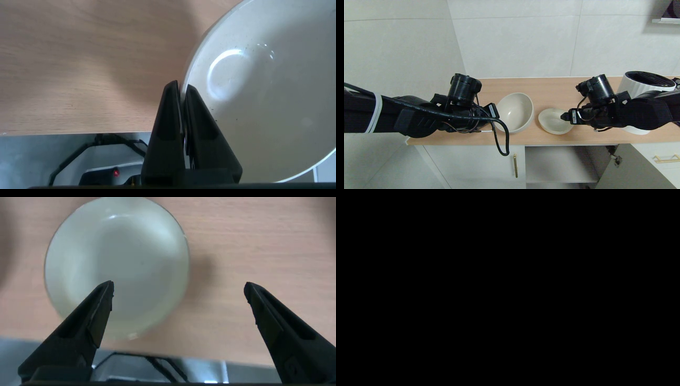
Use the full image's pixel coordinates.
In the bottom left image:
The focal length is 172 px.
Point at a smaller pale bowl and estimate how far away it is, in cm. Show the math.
Pixel: (118, 265)
Edge pixels: (54, 236), (183, 294)
Size in the image = √((183 − 54)² + (294 − 236)²) = 141 px
Real size ≈ 15.1 cm
Distance = focal length × real size ÷ size in the image = 172 × 15.1 ÷ 141 = 18.4 cm
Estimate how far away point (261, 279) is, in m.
0.187
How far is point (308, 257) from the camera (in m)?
0.187
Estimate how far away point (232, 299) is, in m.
0.190
